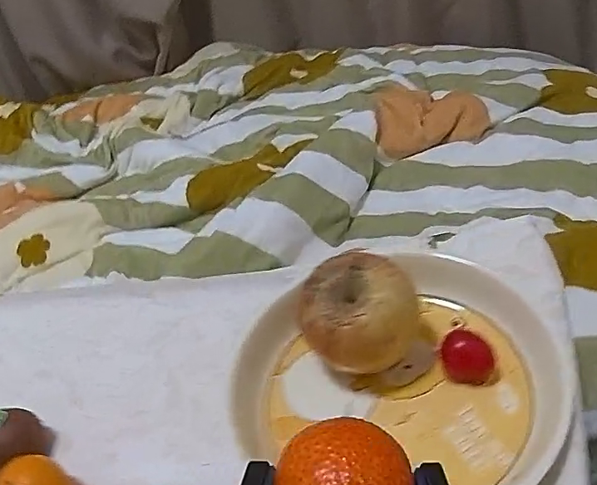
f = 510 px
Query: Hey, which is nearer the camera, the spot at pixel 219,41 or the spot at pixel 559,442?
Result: spot at pixel 559,442
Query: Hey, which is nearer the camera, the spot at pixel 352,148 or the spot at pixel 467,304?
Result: spot at pixel 467,304
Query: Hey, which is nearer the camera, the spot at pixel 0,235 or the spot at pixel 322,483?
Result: spot at pixel 322,483
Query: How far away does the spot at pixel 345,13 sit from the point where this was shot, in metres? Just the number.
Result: 1.324
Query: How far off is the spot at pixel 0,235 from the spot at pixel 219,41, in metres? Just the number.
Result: 0.825
